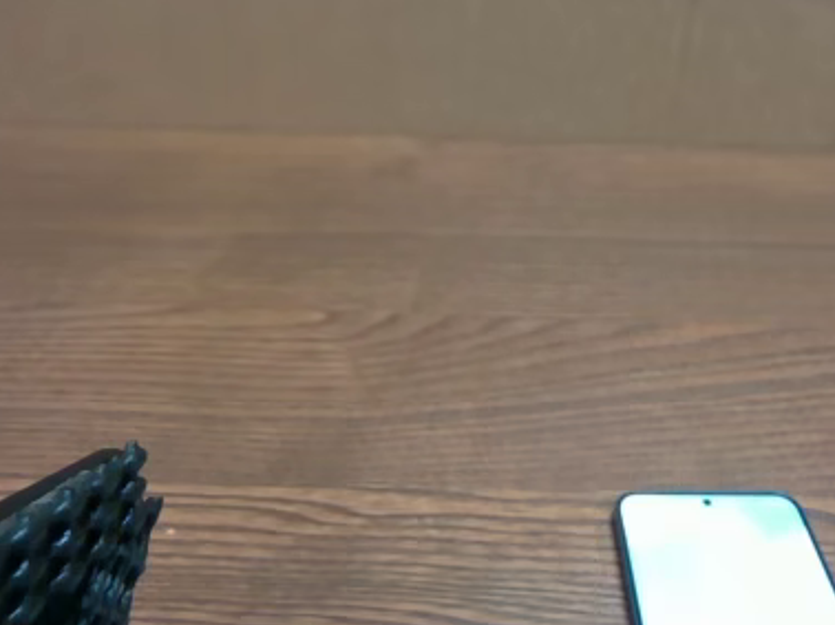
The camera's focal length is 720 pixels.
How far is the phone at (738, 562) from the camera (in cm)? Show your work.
True size: about 7.6 cm
Edges: (624, 562), (822, 562)
Size in the image = 822 - 624 = 198 px
Distance from the camera = focal length * true size / size in the image = 720 * 7.6 / 198 = 27.6 cm
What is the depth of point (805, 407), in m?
0.350
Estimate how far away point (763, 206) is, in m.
0.532
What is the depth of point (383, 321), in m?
0.399
